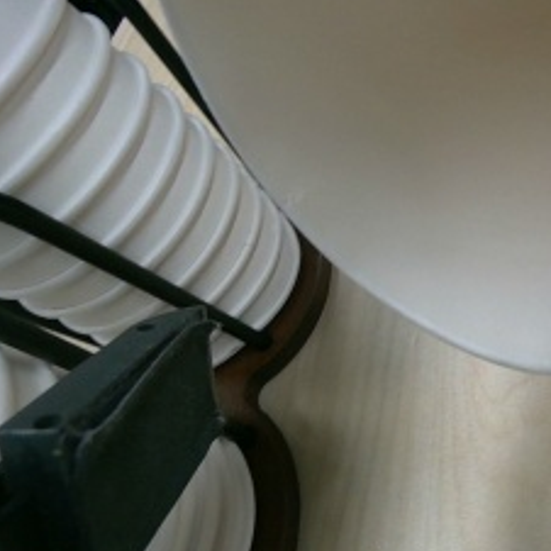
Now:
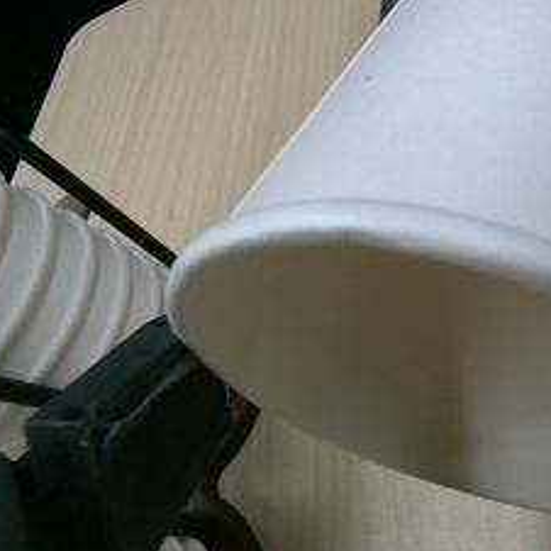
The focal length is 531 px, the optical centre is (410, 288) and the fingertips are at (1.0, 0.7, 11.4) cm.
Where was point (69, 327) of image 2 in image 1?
[148, 201]
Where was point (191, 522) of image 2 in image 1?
[231, 425]
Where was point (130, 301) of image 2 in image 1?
[207, 193]
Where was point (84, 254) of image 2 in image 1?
[173, 130]
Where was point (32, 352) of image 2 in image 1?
[112, 215]
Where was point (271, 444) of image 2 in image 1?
[320, 365]
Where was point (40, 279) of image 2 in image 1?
[130, 143]
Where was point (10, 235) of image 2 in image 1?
[108, 91]
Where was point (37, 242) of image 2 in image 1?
[132, 106]
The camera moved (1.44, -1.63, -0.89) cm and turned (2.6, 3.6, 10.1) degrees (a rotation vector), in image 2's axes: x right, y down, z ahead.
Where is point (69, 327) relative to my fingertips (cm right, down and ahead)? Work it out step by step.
Match in image 1: (148, 201)
Lens distortion: small
With the camera's turn undone = (148, 201) rotated by (-2.6, -3.6, -10.1) degrees = (97, 274)
Disparity in y = 274 - 327 = -53 px
Pixels from centre = 274 - 288 = -14 px
Depth = (focal length * move down - pixels from centre * move ahead) / disparity = (531 * (-1.63) - (-14) * (-0.89)) / (-53) = (-865.53 - 12.46) / (-53) = -877.99 / (-53) = 16.6 cm
Right of the camera = (x - centre x) * depth / focal length = (69 - 410) * 16.6 / 531 = -10.7 cm
Down from the camera = (y - centre y) * depth / focal length = (327 - 288) * 16.6 / 531 = 1.2 cm
Offset = (right, down, depth) - fingertips = (-10.7, 1.2, 16.6) - (1.0, 0.7, 11.4) = (-11.7, 0.5, 5.2) cm
Between the fingers? no
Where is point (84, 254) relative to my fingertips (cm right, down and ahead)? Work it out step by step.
Match in image 1: (173, 130)
Lens distortion: small
With the camera's turn undone = (173, 130) rotated by (-2.6, -3.6, -10.1) degrees = (112, 199)
Disparity in y = 199 - 254 = -55 px
Pixels from centre = 199 - 288 = -89 px
Depth = (focal length * move down - pixels from centre * move ahead) / disparity = (531 * (-1.63) - (-89) * (-0.89)) / (-55) = (-865.53 - 79.21) / (-55) = -944.74 / (-55) = 17.2 cm
Right of the camera = (x - centre x) * depth / focal length = (84 - 410) * 17.2 / 531 = -10.6 cm
Down from the camera = (y - centre y) * depth / focal length = (254 - 288) * 17.2 / 531 = -1.1 cm
Offset = (right, down, depth) - fingertips = (-10.6, -1.1, 17.2) - (1.0, 0.7, 11.4) = (-11.6, -1.8, 5.8) cm
Between the fingers? no
